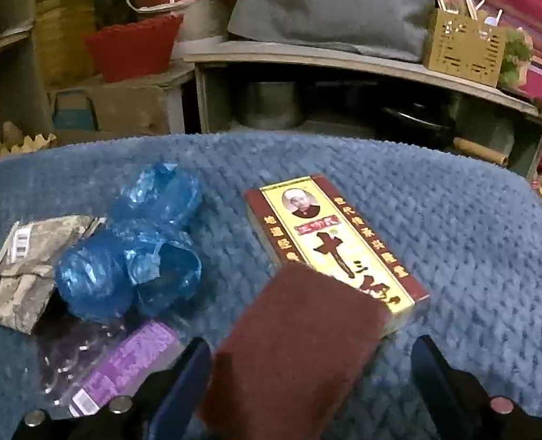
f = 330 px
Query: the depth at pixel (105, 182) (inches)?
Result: 10.3 inches from the camera.
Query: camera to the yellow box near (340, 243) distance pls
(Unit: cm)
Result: Roughly 17.7 centimetres from the viewpoint.
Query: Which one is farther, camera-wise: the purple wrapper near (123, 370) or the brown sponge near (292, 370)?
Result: The purple wrapper is further.
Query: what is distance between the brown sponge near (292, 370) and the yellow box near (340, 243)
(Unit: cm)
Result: The distance is about 8.6 centimetres.
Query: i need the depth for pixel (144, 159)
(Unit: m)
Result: That's 0.280 metres.
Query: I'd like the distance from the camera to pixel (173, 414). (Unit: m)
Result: I'd estimate 0.072 metres.
